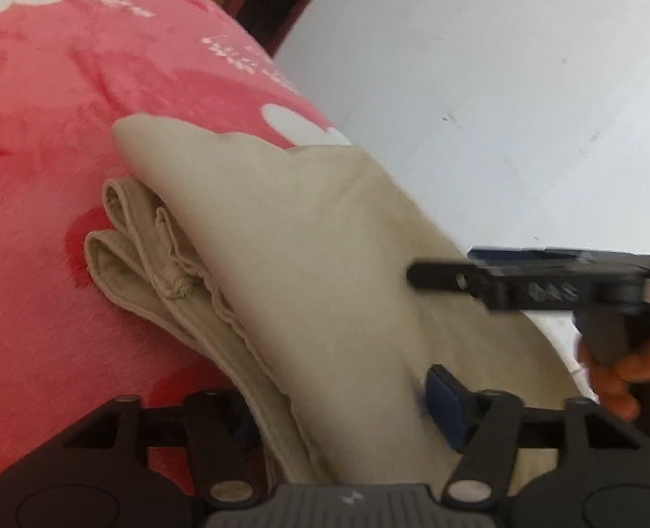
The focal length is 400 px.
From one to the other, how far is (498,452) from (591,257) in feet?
0.507

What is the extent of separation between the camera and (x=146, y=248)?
12.9cm

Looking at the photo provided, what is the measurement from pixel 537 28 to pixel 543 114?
272mm

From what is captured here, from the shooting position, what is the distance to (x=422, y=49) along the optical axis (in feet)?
3.738

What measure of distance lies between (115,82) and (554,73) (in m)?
1.060

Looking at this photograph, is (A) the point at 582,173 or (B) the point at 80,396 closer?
(B) the point at 80,396

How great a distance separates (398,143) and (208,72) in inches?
38.14

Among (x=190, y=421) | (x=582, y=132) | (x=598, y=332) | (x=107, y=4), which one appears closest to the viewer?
(x=190, y=421)

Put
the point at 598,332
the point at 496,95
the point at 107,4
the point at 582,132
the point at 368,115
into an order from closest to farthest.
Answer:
the point at 598,332
the point at 107,4
the point at 582,132
the point at 496,95
the point at 368,115

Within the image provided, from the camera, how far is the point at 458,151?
1.096 m

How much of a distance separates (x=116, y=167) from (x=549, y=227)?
3.328 feet

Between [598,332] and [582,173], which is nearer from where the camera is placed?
[598,332]

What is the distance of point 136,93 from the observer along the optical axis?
9.95 inches

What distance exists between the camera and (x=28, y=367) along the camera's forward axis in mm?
104

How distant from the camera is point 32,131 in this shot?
171 millimetres

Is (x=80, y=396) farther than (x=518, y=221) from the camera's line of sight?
No

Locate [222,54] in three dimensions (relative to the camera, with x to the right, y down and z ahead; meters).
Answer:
(-0.120, -0.241, 0.408)

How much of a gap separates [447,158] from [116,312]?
1.121m

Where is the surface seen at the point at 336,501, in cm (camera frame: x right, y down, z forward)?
(0.1, 4.0, 6.0)

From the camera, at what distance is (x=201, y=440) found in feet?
0.247

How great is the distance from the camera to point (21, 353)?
0.106 meters

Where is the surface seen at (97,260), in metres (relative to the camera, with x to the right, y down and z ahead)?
(-0.090, -0.002, 0.142)

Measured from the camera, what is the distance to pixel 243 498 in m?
0.060
